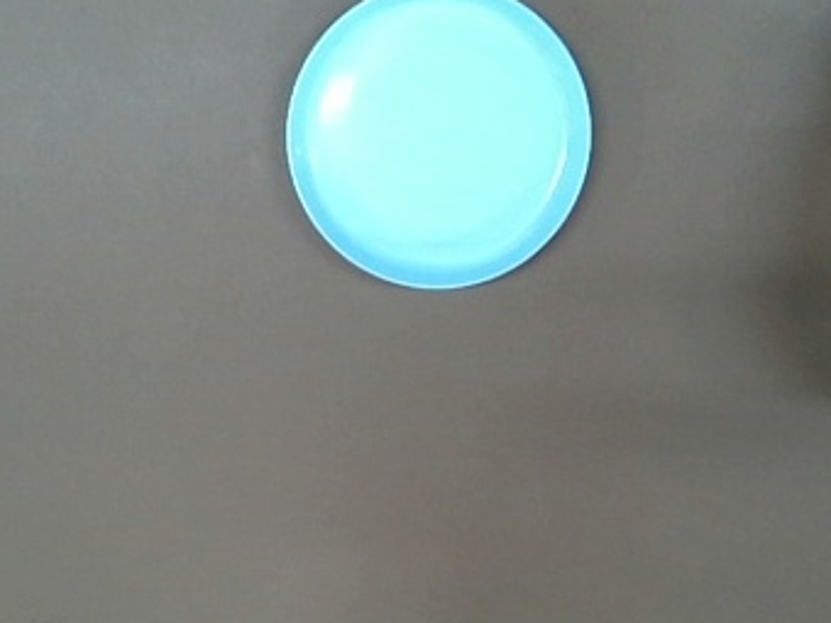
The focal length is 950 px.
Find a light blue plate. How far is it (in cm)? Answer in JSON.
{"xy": [436, 113], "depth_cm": 58.7}
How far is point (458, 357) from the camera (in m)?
0.622
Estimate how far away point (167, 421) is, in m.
0.639
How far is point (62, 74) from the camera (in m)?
0.600
